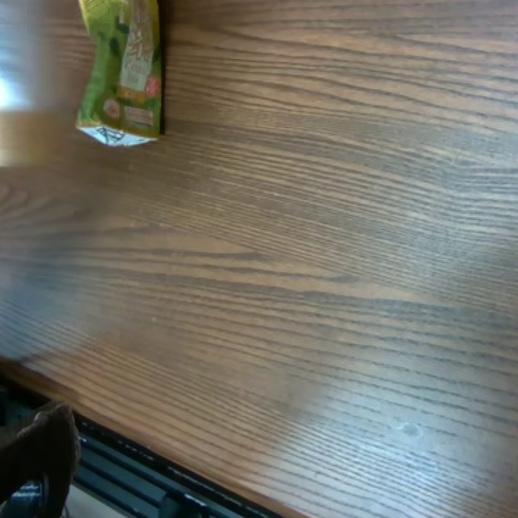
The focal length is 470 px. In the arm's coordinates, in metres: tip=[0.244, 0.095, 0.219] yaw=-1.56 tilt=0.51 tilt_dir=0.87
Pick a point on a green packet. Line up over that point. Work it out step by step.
Green packet: at (123, 100)
Going straight down, the gripper lands at: (438, 276)
Error right in the image ≈ -0.233 m
Error up in the image ≈ 0.126 m
Image right, in the arm's axes = (cos(yaw), sin(yaw)) = (cos(-1.56), sin(-1.56)) = (0.011, -1.000)
Image up, in the arm's axes = (-sin(yaw), cos(yaw)) = (1.000, 0.011)
Move = error right · image right + error up · image up = -0.233 · (0.011, -1.000) + 0.126 · (1.000, 0.011) = (0.123, 0.234) m
Goal = tip + move = (0.244, 0.095) + (0.123, 0.234) = (0.367, 0.329) m
Distance to move = √(0.123² + 0.234²) = 0.264 m
Lined up to begin with (within 0.02 m)? 0.264 ≥ 0.02, so no
